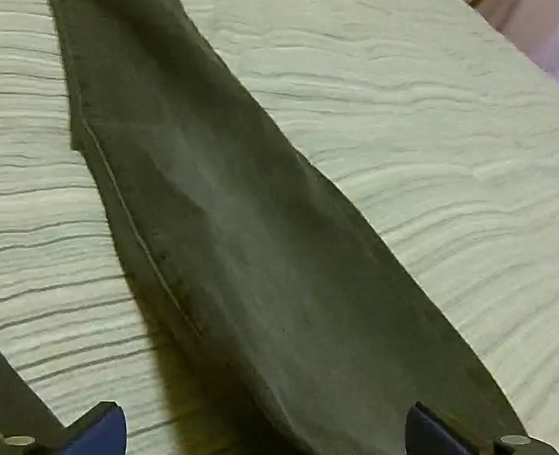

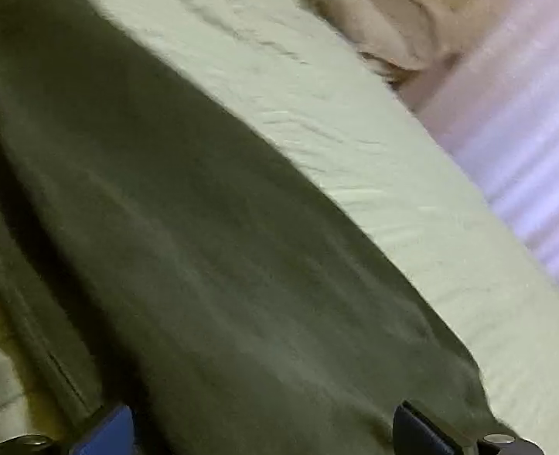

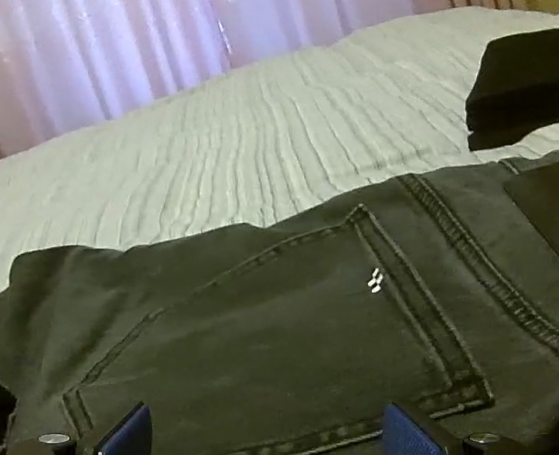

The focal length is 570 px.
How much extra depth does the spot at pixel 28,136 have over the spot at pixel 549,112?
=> About 171.7cm.
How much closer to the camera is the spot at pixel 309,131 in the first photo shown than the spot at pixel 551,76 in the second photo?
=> 165.4cm.
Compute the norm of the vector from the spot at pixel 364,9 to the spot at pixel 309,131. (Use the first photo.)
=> About 39.8cm.
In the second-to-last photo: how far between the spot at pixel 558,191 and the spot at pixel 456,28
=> About 77.2cm.
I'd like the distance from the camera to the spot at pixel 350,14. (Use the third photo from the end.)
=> About 68.5cm.
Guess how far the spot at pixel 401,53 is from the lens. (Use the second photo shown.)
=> About 210.6cm.
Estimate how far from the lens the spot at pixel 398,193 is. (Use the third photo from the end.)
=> About 41.3cm.
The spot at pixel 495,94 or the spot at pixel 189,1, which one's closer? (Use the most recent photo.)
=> The spot at pixel 495,94.
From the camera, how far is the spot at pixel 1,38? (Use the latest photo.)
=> About 208.3cm.
